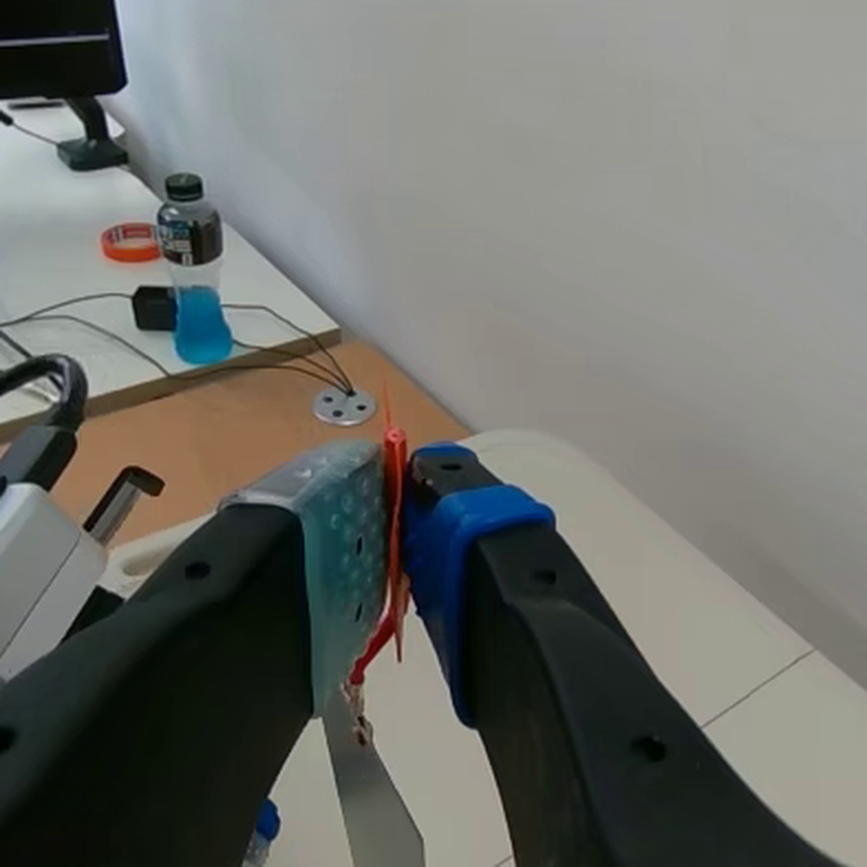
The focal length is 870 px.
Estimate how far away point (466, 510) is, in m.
0.10
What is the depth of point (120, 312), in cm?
111.9
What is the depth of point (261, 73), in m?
1.14
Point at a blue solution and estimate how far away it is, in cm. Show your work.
Pixel: (199, 327)
Endpoints: (204, 287), (204, 362)
Size in pixels = 362 - 287 = 75 px
Physical size ≈ 9.2 cm
Distance from the camera = focal length · physical size / size in pixels = 870 · 9.2 / 75 = 106.7 cm
